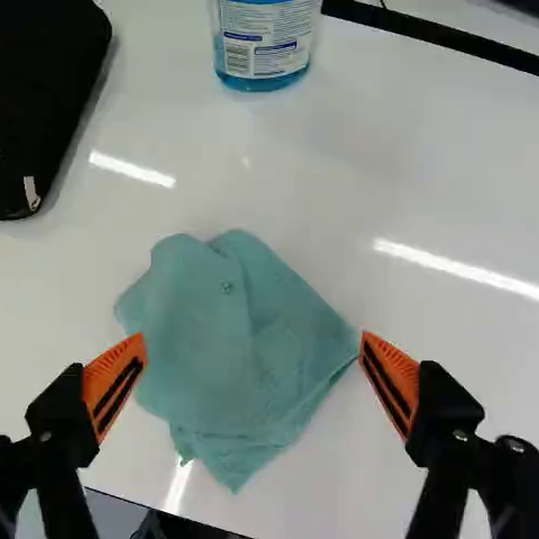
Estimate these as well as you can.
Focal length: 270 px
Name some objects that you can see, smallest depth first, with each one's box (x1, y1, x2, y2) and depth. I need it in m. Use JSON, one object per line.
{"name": "teal cloth", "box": [115, 230, 358, 492], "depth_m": 0.236}
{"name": "blue liquid bottle", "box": [209, 0, 319, 91], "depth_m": 0.262}

